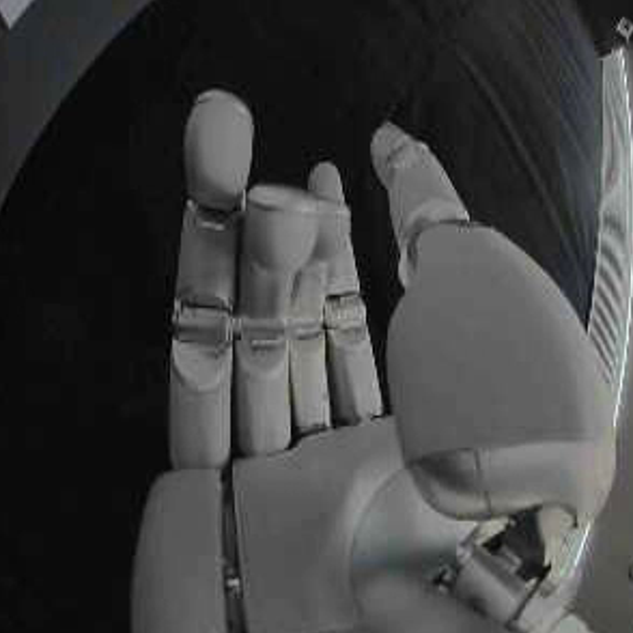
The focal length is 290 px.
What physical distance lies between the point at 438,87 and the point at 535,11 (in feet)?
3.411

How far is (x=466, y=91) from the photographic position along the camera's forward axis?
2.296ft

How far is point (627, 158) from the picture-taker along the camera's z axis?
3.475 feet

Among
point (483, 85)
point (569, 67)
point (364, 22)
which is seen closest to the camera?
point (364, 22)

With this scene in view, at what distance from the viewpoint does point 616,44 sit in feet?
3.784

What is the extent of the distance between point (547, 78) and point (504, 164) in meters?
0.675

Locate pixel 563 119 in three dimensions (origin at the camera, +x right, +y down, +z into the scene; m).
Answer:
(1.217, -0.763, 0.936)

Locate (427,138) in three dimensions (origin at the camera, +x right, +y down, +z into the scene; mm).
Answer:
(287, -377, 662)

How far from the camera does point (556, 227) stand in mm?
936

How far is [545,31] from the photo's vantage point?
86.6 cm

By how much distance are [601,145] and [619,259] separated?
70.6cm

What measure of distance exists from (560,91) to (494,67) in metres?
0.668

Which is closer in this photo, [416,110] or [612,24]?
[416,110]

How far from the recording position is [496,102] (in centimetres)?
75.3

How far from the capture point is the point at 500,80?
29.71 inches

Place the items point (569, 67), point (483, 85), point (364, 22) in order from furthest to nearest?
1. point (569, 67)
2. point (483, 85)
3. point (364, 22)

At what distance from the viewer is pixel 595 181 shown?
1.112 m

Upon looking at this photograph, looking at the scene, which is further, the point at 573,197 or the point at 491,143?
the point at 573,197

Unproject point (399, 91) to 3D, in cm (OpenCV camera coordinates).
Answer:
(19.9, -45.9, 61.9)

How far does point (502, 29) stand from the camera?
2.448ft

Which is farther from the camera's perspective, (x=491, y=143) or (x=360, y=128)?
(x=491, y=143)

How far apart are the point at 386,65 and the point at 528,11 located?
109.5cm

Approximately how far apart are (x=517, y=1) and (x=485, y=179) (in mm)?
919
